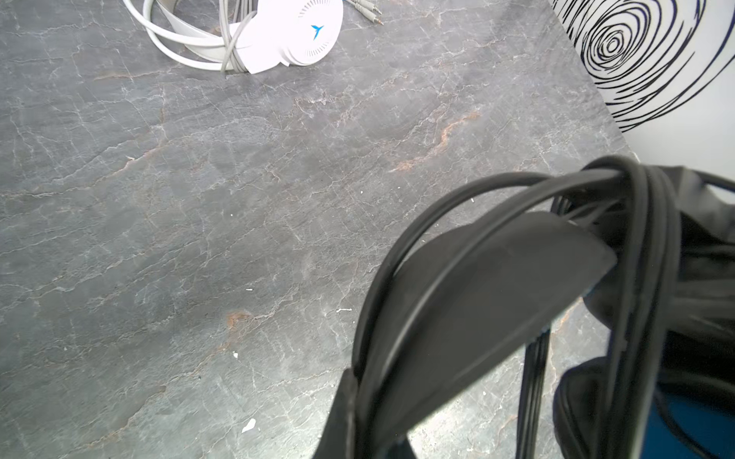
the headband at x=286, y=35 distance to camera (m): 0.259
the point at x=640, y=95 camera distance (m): 0.452
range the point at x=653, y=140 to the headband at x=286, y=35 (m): 0.617
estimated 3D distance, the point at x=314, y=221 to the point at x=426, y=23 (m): 0.350
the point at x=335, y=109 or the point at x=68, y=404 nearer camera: point at x=68, y=404
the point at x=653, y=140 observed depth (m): 0.449
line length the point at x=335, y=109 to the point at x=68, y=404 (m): 0.346
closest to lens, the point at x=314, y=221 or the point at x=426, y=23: point at x=314, y=221
